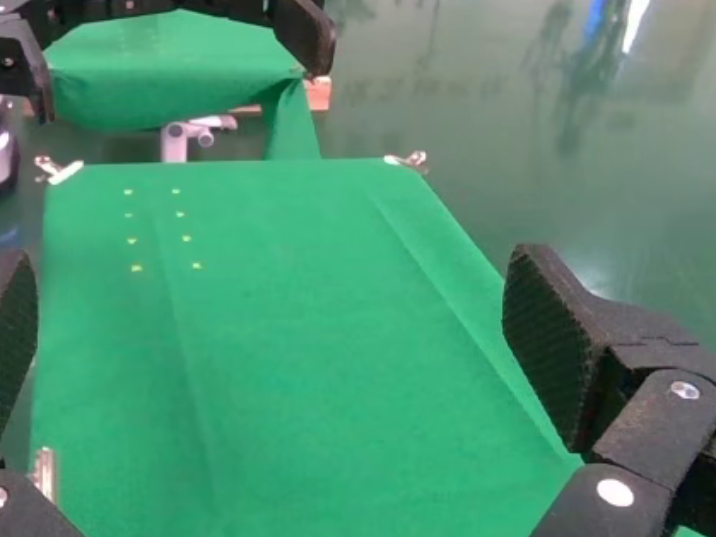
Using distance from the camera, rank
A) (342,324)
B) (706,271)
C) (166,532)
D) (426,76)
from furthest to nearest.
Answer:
(426,76) > (706,271) > (342,324) > (166,532)

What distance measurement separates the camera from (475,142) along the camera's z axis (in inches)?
99.68

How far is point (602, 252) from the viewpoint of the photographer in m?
2.10

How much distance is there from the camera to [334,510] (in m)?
0.65

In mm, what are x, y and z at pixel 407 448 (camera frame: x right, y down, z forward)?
(41, 164, 710)

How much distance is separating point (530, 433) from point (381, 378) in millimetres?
146

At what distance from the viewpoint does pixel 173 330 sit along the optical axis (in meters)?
0.79

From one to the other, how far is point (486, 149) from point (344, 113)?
0.49m

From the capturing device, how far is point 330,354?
797mm

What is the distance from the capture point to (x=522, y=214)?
2218 mm

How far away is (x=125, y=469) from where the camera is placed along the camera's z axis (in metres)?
0.64

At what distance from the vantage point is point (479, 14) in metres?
3.56

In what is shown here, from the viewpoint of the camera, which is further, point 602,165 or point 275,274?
point 602,165

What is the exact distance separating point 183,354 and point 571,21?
328.2 cm

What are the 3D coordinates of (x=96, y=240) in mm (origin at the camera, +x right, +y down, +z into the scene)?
(-329, -35, 901)

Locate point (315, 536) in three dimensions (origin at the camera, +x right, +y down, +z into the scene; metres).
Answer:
(-0.037, 0.218, 0.623)

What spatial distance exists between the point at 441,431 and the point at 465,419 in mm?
29

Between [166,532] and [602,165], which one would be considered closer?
[166,532]

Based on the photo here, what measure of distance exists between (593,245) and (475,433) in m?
1.50

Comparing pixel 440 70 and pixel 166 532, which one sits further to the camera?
pixel 440 70

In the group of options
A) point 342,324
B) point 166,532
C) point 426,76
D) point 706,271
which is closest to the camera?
point 166,532

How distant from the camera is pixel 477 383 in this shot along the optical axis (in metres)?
0.79

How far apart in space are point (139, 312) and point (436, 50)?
2.59 meters
